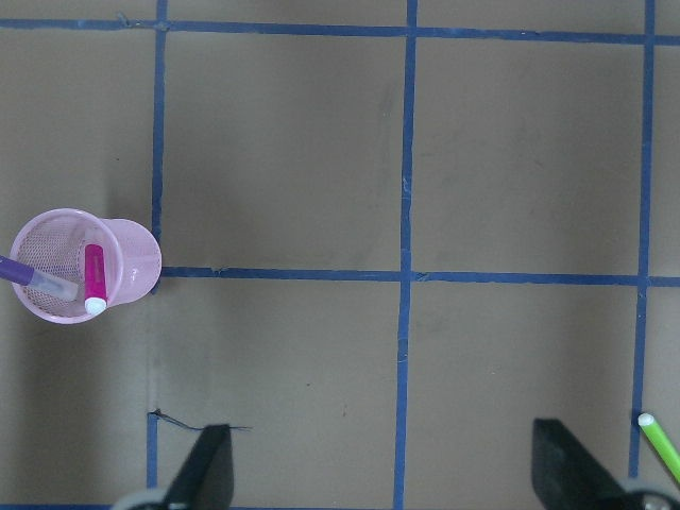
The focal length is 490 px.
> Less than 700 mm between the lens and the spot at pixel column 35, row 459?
Yes.
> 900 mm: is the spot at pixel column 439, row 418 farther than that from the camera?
No.
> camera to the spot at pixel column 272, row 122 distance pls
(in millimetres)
It's roughly 481 mm from the lens.
